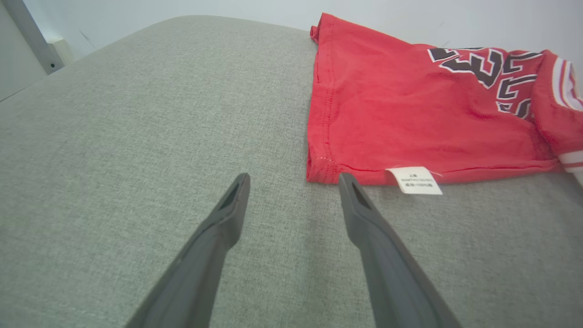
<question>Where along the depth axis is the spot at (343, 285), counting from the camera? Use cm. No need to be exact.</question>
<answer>roughly 13 cm</answer>
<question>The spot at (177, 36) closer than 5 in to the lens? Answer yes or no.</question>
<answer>no</answer>
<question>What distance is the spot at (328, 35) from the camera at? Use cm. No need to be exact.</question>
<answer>roughly 29 cm</answer>
